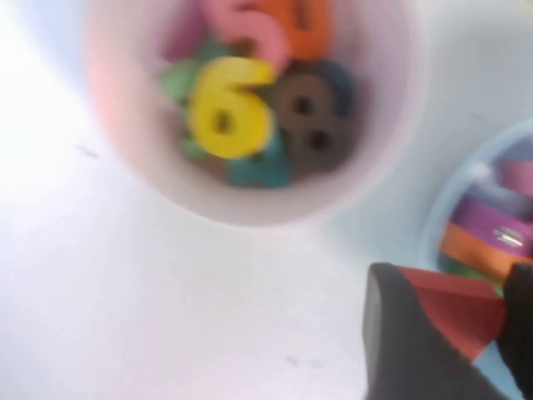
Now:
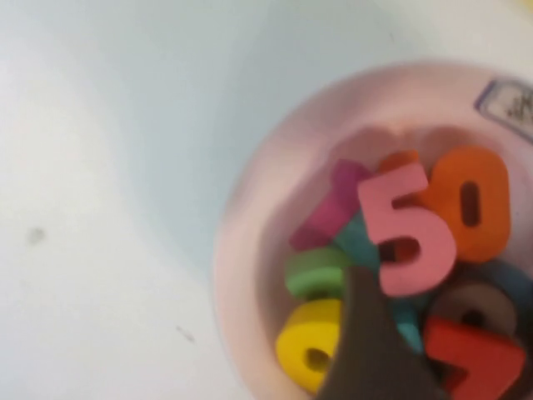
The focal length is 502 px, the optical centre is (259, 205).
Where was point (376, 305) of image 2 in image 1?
on the gripper
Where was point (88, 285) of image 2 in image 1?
out of view
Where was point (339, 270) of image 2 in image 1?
[194, 79]
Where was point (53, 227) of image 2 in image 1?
out of view
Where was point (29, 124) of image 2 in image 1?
out of view
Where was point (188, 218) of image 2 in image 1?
[75, 56]
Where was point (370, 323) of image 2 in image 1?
on the gripper
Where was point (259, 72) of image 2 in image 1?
out of view
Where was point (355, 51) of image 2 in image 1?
out of view
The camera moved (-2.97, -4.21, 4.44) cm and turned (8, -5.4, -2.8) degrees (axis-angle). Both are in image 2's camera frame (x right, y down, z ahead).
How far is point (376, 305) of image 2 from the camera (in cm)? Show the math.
In image 1: it moves with the camera, so can't triangulate
Depth by eye ≈ 9.2 cm
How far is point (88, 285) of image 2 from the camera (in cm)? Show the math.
In image 1: out of view, so can't triangulate
Depth by eye ≈ 20.7 cm
